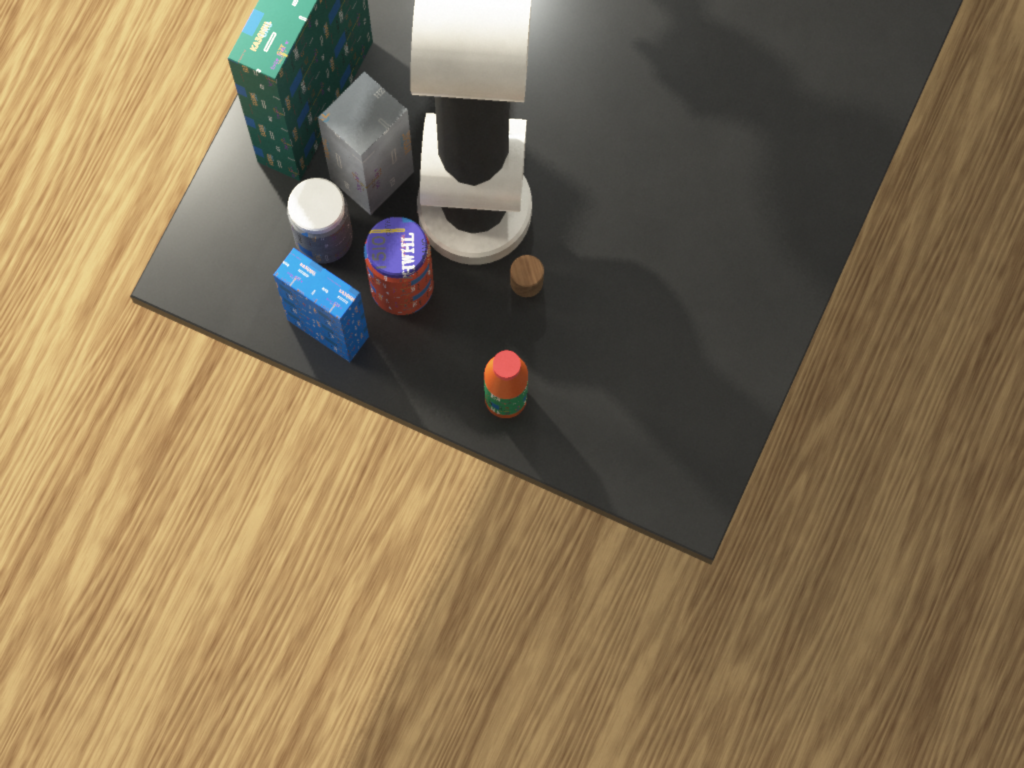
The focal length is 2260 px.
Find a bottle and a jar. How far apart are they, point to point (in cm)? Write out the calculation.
Bottle: pixel (506, 385), depth ~ 246.3 cm
Jar: pixel (399, 265), depth ~ 246.5 cm
Offset in the image plane ~ 17.5 cm
Depth offset = 246.5 - 246.3 = 0.2 cm
Distance = sqrt(offset in the image plane**2 + depth offset**2) = sqrt(17.5**2 + 0.2**2) = 17.5 cm
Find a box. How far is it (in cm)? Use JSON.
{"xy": [367, 142], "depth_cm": 245.2}
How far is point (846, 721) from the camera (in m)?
3.321
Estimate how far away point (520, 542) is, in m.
3.384
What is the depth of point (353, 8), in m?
2.533
